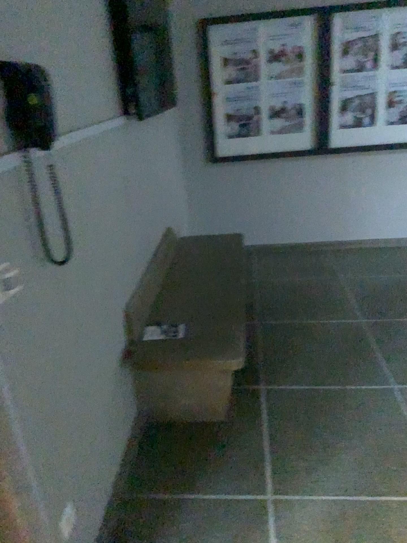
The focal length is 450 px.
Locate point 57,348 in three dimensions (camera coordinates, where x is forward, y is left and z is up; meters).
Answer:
(1.37, 0.44, -0.25)

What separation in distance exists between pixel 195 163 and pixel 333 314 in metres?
1.85

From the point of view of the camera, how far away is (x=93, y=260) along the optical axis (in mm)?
1671

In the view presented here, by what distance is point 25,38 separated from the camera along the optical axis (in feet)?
3.95

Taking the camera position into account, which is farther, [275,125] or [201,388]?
[275,125]

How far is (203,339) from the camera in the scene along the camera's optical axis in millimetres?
2088

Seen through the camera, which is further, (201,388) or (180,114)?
(180,114)

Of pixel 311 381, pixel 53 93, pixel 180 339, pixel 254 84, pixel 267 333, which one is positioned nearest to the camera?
pixel 53 93

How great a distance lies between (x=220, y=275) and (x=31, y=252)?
5.43 ft

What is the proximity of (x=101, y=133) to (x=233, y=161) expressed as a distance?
236cm

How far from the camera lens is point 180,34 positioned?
3.66 metres

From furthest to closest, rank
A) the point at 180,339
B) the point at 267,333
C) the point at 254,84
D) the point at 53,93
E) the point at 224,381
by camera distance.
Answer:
the point at 254,84
the point at 267,333
the point at 224,381
the point at 180,339
the point at 53,93

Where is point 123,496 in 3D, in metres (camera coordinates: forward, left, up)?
(1.86, 0.33, -0.95)

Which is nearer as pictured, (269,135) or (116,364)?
(116,364)

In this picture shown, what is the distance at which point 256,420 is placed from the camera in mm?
2213

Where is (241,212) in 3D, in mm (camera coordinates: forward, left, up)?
(4230, -365, 498)

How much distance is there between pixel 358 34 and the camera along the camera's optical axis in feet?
11.8

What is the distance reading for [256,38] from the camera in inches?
144

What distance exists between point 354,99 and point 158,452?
316 cm

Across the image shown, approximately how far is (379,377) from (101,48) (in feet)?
6.87

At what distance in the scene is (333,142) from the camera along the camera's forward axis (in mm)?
3898

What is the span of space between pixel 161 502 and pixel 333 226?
3.04 meters

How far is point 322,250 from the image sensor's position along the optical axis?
4.19 m
